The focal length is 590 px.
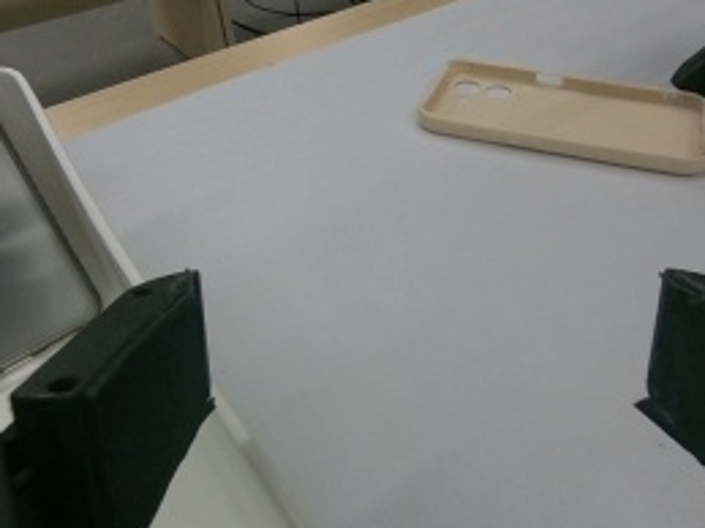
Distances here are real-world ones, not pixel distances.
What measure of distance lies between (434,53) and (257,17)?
1898mm

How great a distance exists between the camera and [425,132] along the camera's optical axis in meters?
0.37

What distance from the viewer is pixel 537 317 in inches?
10.00

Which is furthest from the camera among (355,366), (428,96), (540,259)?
(428,96)

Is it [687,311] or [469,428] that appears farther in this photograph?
[469,428]

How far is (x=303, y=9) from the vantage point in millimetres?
2140

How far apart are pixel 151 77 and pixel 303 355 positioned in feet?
1.13

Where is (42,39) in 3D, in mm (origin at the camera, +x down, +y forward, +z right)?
(-824, 2210, -1134)

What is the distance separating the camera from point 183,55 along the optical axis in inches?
79.18

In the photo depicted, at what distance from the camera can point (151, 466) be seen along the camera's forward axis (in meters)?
0.08

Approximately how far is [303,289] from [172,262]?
0.226ft

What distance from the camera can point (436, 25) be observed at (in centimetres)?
48.0

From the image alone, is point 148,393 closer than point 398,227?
Yes

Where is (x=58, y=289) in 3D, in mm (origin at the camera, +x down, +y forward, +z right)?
(11, 255, -123)

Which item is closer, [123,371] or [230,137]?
[123,371]

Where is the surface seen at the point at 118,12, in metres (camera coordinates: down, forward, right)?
(-0.981, 2.335, -0.908)

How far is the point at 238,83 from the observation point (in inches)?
16.80

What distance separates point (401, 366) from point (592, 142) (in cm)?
18.5

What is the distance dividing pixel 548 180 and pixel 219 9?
1579mm

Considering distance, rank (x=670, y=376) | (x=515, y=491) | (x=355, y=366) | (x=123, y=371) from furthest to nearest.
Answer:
(x=355, y=366), (x=515, y=491), (x=670, y=376), (x=123, y=371)

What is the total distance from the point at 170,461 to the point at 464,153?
0.960ft

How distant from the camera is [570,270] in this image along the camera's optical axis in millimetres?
272

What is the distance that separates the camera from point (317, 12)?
2.15 metres
